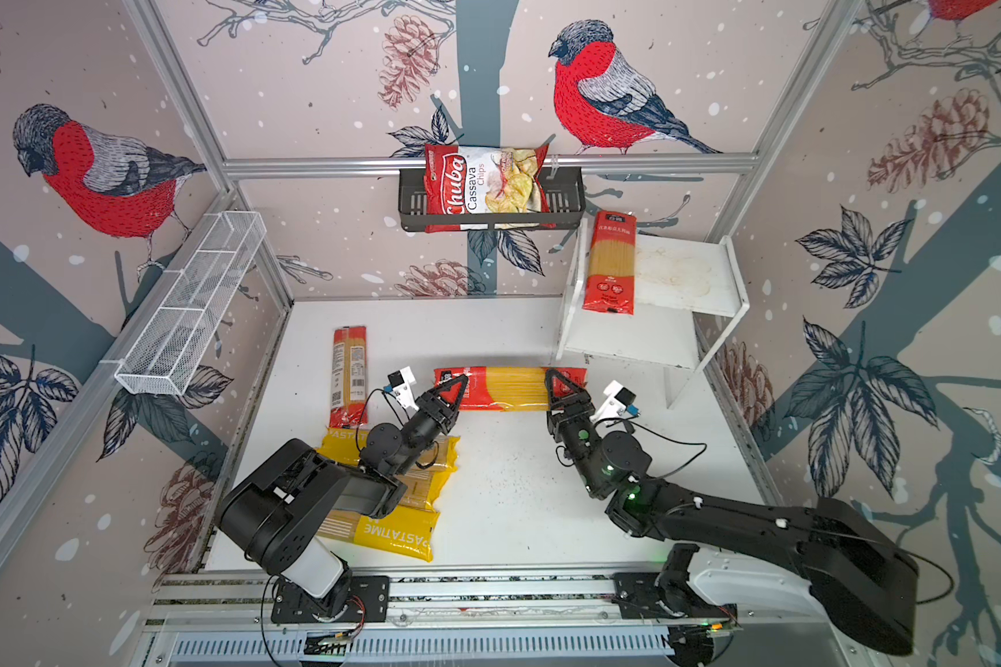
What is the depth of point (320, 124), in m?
0.908
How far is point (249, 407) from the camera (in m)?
1.067
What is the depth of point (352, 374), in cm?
103.7
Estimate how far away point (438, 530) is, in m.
0.818
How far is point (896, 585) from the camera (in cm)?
43.3
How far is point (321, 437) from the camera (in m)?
0.942
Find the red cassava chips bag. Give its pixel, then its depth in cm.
(459, 179), 88.6 cm
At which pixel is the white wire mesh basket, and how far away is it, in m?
(165, 353), 0.718 m
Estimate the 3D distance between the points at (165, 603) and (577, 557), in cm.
75.7
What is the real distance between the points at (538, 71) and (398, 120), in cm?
30.6
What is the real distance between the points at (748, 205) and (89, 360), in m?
1.355
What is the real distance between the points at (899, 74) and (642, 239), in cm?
42.8
